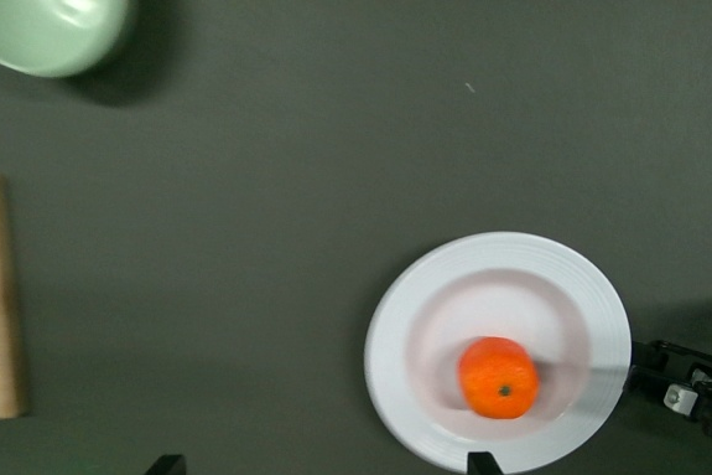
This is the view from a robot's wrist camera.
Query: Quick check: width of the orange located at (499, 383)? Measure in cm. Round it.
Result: 6cm
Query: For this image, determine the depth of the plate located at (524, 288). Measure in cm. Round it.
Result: 40cm
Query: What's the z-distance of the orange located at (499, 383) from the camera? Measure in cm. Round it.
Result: 35cm
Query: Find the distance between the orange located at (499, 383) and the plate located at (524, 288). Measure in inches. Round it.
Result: 4in
